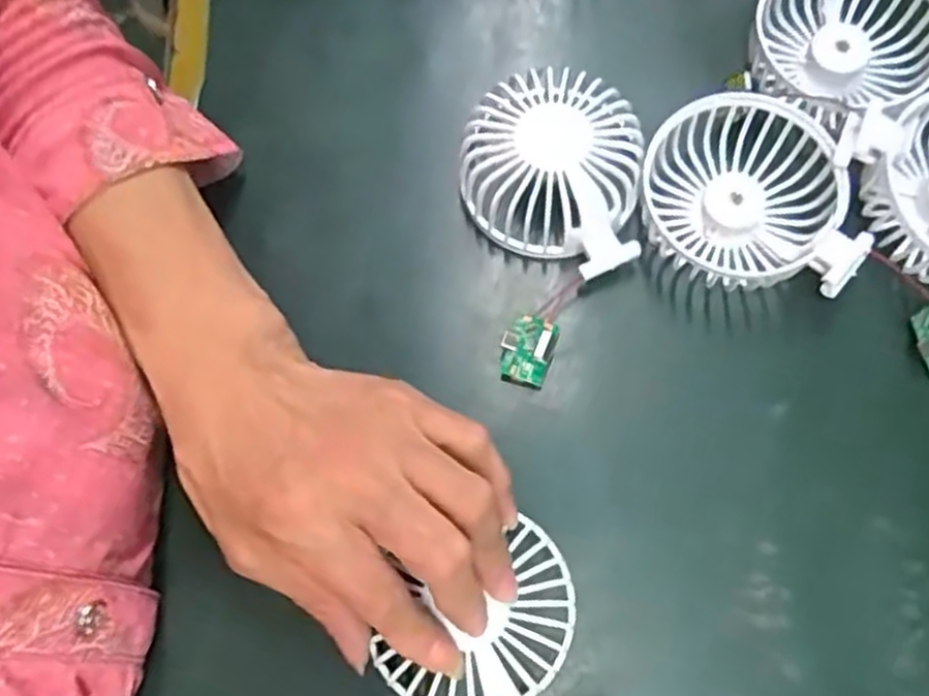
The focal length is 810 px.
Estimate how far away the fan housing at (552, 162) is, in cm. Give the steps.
Edges: (583, 72), (584, 281)
True size ≈ 9.9 cm
Apparent size = √((584 - 583)² + (281 - 72)²) = 209 px
Depth = focal length · true size / apparent size = 810 · 9.9 / 209 = 38.4 cm
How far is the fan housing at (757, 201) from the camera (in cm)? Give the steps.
Edges: (639, 193), (850, 193)
True size ≈ 9.8 cm
Apparent size = 850 - 639 = 211 px
Depth = focal length · true size / apparent size = 810 · 9.8 / 211 = 37.6 cm
